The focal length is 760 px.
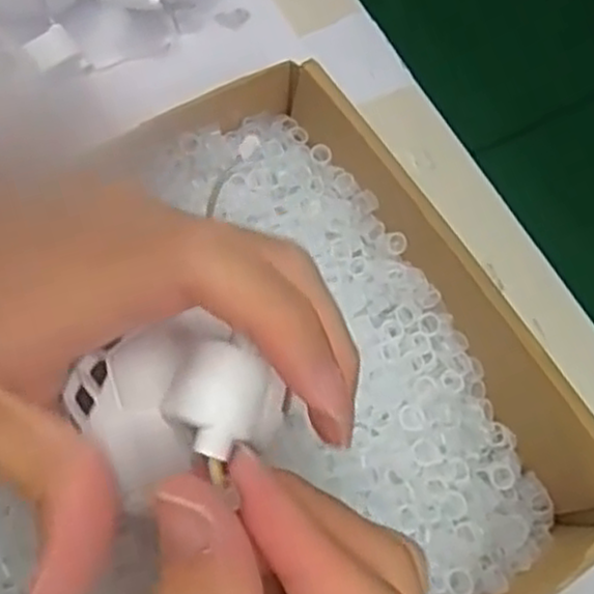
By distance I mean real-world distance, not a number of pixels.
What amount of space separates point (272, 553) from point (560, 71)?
0.702m

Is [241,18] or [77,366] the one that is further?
[241,18]

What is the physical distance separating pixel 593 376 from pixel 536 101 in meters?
0.502

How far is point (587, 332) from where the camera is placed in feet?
1.137

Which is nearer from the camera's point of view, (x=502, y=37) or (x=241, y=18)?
(x=241, y=18)

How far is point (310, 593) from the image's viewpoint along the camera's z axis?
169 millimetres

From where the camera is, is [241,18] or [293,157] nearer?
[293,157]

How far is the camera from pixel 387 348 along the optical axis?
297 millimetres

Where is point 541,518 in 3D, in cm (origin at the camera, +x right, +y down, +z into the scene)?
(9.0, 7.8, 30.7)

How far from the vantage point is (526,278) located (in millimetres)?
356

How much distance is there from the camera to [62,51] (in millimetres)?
328

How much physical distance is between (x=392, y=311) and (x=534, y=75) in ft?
1.816

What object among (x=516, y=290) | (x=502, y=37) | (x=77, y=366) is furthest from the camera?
(x=502, y=37)

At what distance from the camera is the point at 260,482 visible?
0.172 metres

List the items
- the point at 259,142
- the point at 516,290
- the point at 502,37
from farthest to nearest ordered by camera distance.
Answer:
the point at 502,37 → the point at 516,290 → the point at 259,142

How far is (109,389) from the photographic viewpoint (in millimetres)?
193

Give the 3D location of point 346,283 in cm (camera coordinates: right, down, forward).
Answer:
(1.9, -0.8, 30.7)

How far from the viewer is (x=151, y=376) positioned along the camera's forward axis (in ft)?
0.630

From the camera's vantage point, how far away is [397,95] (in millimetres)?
378

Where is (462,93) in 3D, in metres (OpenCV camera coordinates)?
(0.174, -0.215, 0.776)

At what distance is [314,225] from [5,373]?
0.154 metres

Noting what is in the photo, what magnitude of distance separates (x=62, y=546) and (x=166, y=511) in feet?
0.080

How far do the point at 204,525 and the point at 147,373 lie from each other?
0.143 ft
